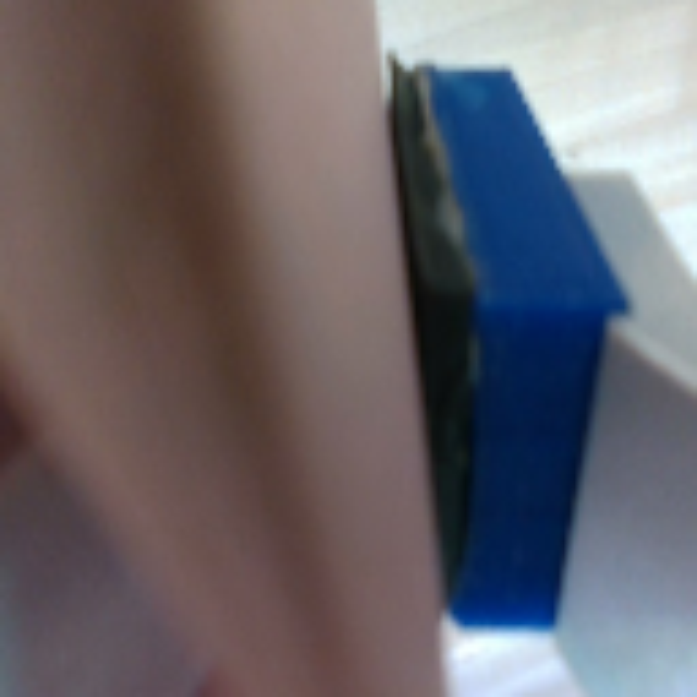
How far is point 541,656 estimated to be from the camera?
0.419 meters

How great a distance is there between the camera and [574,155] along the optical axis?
305mm

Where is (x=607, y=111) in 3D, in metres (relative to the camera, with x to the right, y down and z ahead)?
(0.114, -0.078, 0.301)

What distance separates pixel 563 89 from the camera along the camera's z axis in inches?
11.52

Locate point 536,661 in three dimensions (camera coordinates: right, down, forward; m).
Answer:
(0.116, 0.146, 0.419)

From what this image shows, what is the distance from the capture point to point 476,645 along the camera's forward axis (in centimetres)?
40.2

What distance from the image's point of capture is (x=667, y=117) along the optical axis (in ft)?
1.017

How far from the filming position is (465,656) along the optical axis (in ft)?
1.318

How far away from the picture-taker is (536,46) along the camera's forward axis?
0.282m

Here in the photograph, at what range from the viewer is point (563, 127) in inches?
11.77

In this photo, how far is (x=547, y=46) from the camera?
0.284 metres
